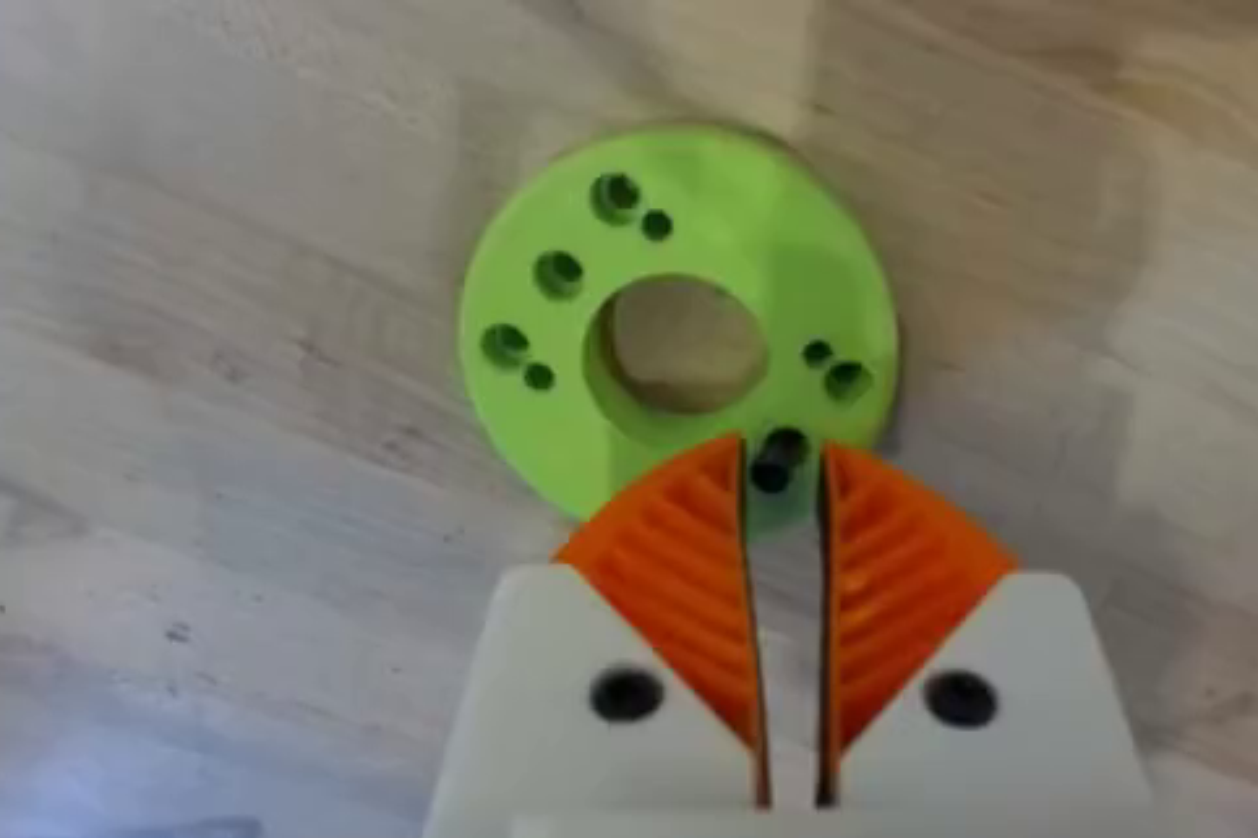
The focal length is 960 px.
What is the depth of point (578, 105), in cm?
19.0
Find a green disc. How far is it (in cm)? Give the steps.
Position in the image: (679, 199)
Edges: (464, 308), (896, 341)
Apparent size = √((896 - 464)² + (341 - 308)²) = 433 px
Actual size ≈ 8.6 cm
Depth = focal length · actual size / apparent size = 960 · 8.6 / 433 = 19.1 cm
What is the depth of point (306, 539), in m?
0.238
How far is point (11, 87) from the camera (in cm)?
19.2
